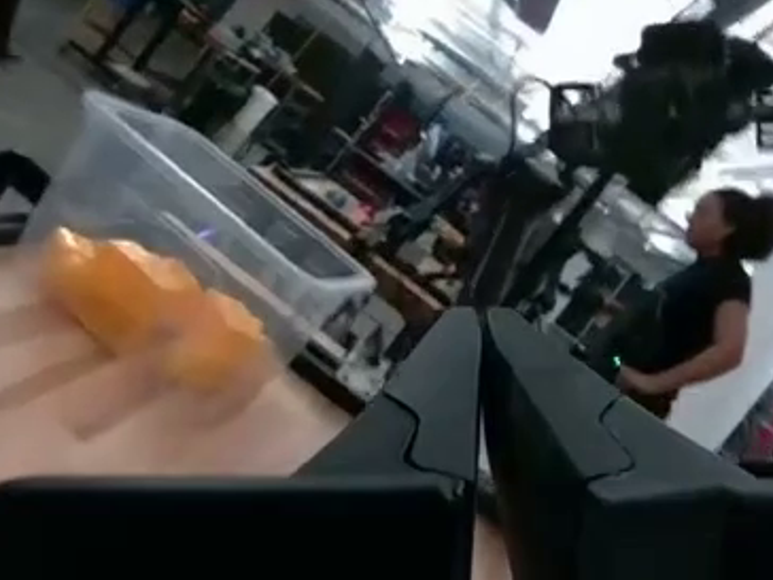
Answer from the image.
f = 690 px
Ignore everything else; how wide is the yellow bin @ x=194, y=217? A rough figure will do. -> Looks like 23 cm.
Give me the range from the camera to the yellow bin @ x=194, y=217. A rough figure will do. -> Maybe 50 cm.
